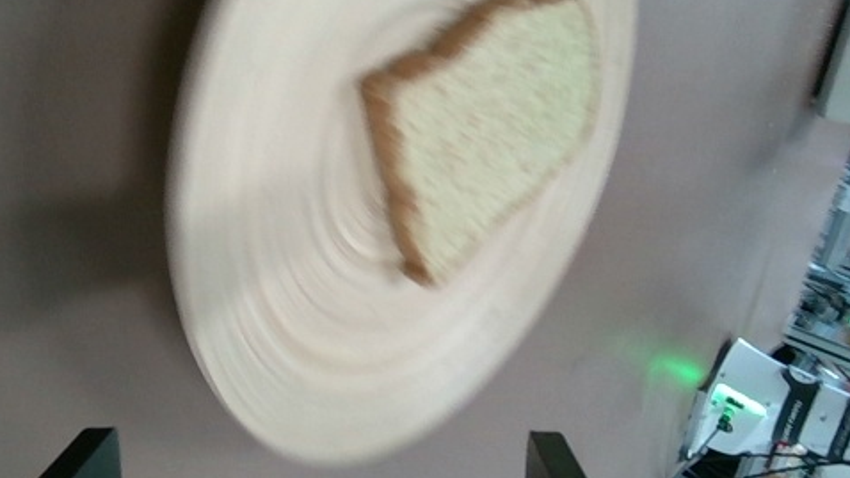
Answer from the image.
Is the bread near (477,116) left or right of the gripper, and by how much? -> Right by 6.3 cm
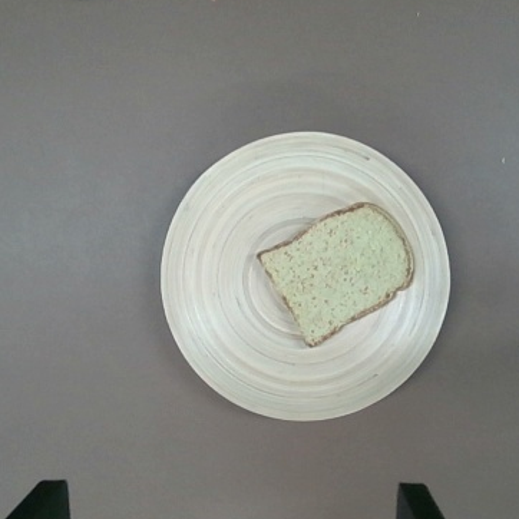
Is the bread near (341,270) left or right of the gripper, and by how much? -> Right by 8.7 cm
